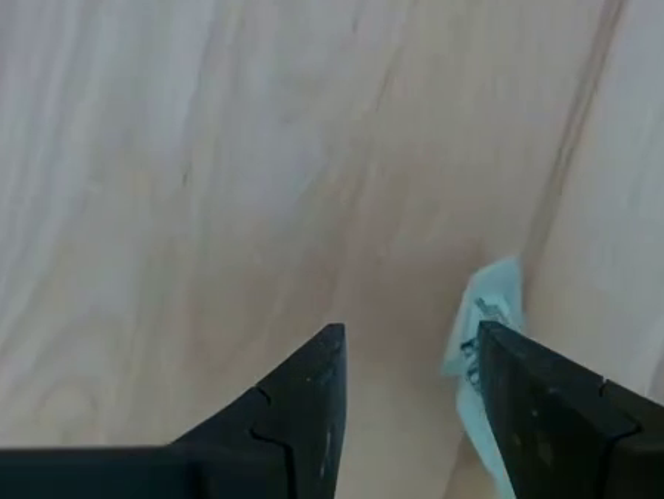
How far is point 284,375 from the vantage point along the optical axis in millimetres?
79

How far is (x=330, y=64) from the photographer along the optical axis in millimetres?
122

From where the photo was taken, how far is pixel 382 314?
12.8 centimetres

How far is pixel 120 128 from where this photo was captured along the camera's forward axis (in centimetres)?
12.4

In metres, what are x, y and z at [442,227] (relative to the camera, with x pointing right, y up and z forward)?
(0.030, 0.006, 0.126)

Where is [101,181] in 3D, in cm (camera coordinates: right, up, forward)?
(-5.8, 1.7, 12.5)

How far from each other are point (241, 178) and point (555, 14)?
91mm

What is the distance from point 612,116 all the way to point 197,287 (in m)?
0.12

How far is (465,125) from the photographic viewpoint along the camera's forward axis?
123 mm

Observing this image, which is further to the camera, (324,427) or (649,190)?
(649,190)

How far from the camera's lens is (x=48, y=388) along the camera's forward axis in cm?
13.1

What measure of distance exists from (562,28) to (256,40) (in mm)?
79

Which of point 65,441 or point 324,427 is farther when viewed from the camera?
point 65,441

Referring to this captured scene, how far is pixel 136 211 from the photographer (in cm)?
12.6

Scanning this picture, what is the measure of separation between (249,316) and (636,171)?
0.365 feet

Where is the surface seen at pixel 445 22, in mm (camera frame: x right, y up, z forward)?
(29, 58, 120)

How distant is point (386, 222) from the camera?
126mm

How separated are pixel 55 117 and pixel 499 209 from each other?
0.12 m

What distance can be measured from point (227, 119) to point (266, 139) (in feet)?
0.04

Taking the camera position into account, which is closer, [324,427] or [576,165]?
[324,427]

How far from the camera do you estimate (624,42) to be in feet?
0.39
